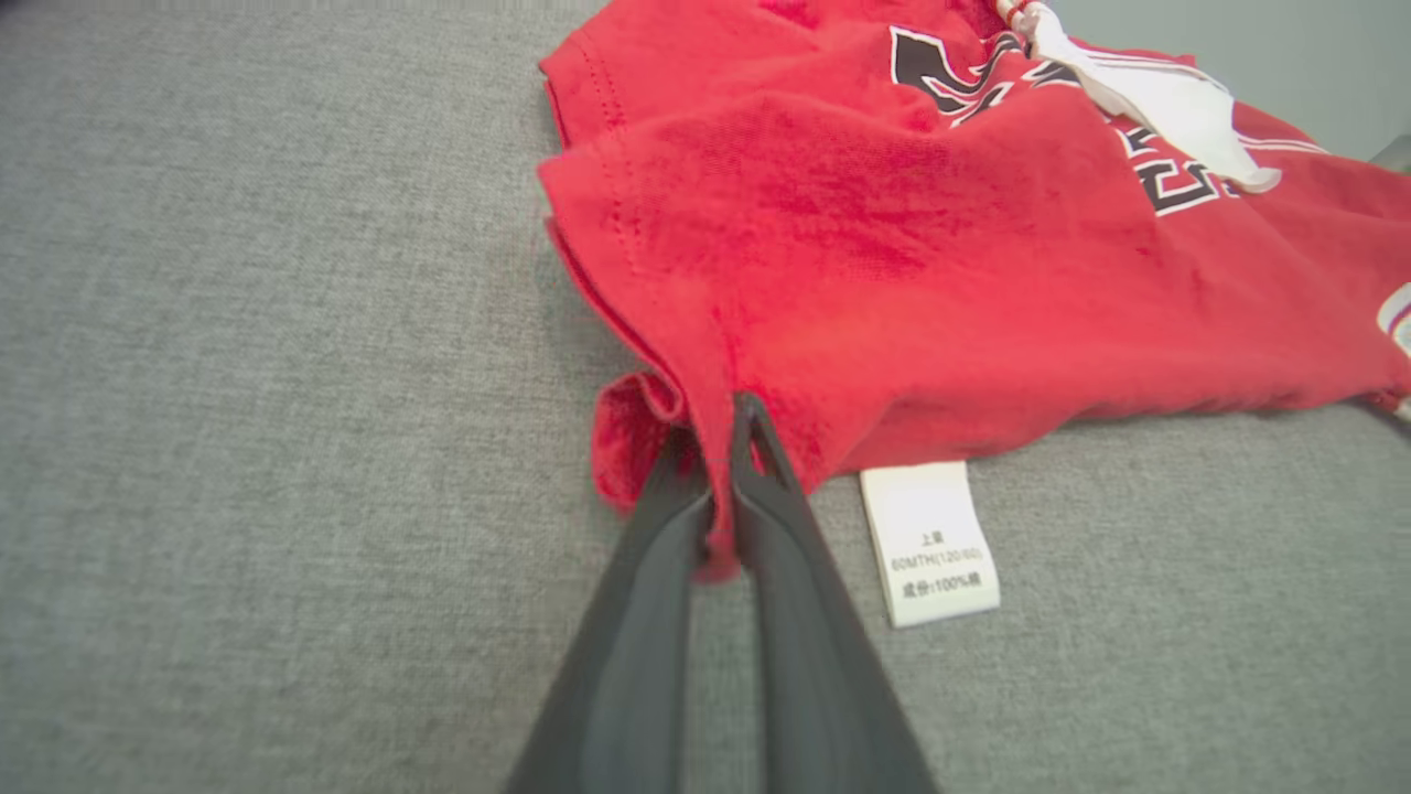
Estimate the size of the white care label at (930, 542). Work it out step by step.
Physical size: about 3.1 cm
Opposite edges: (913, 465), (948, 618)
Apparent size = sqrt((948 - 913)^2 + (618 - 465)^2) = 157 px
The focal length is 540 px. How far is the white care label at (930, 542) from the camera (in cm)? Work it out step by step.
Depth = focal length * physical size / apparent size = 540 * 3.1 / 157 = 10.7 cm
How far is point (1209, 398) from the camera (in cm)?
14.7
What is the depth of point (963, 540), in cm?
11.1
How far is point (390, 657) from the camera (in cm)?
8.1
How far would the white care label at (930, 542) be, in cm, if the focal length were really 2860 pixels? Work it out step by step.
Depth = focal length * physical size / apparent size = 2860 * 3.1 / 157 = 56.5 cm
